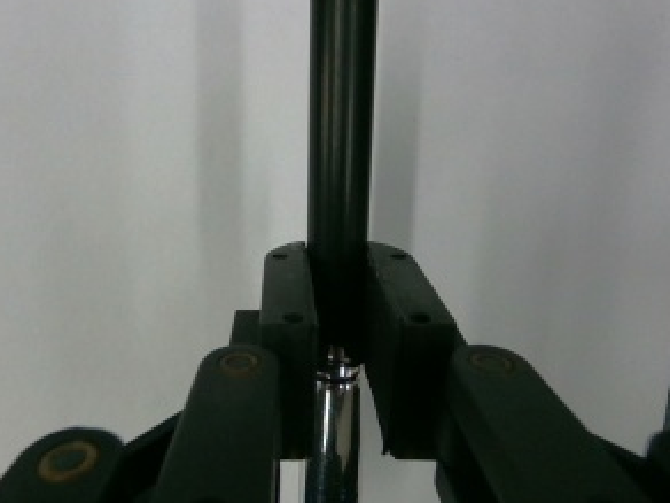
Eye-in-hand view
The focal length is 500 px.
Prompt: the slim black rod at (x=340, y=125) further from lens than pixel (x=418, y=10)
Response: No

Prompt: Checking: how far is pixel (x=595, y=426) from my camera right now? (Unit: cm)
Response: 17.4 centimeters

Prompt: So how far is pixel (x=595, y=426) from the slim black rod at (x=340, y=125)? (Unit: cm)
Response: 15.1 centimeters

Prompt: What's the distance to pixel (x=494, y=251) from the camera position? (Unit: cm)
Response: 16.2 centimeters

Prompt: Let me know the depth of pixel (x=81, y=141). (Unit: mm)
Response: 150 millimeters

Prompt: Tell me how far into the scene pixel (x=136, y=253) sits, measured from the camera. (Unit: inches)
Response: 6.2 inches

